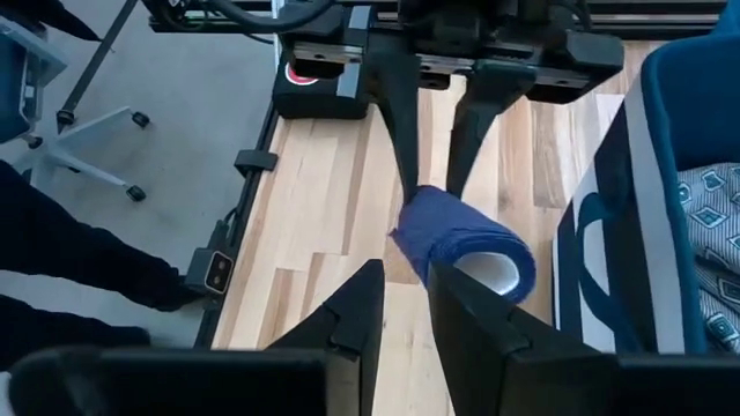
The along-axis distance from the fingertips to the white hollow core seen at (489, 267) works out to 0.02 m.
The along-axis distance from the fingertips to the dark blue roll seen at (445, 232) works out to 0.03 m.
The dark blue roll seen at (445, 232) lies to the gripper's right.
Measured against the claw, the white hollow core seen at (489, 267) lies right.
